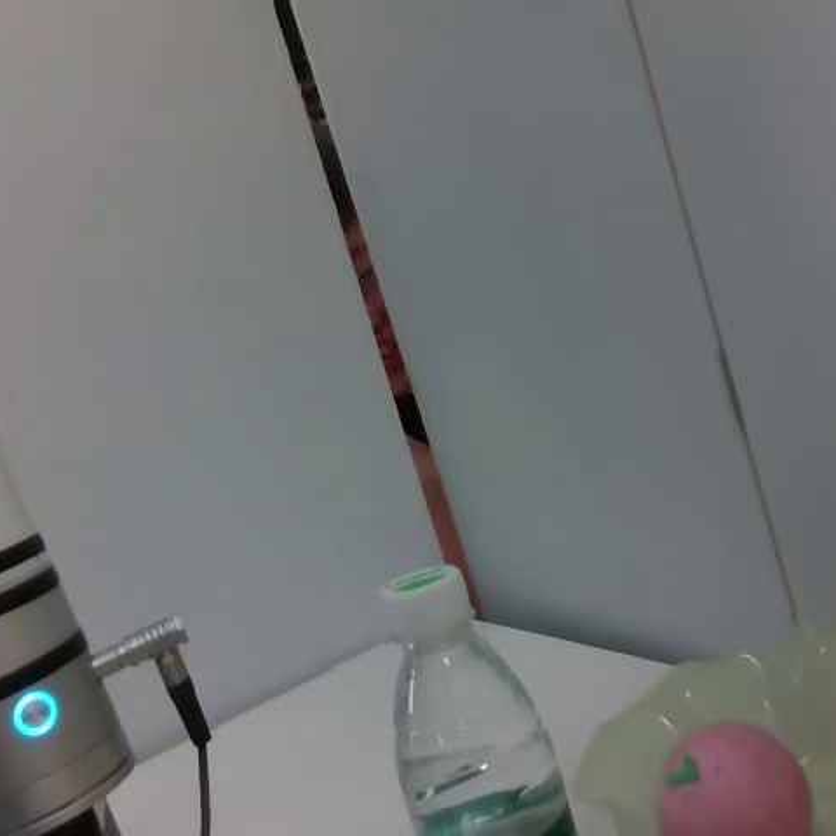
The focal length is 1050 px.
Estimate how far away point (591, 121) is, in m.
0.598
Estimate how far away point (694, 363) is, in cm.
59.0
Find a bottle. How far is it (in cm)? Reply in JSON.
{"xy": [465, 732], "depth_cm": 39.2}
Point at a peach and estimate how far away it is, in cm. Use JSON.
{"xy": [732, 779], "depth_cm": 43.5}
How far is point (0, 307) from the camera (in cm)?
77.8
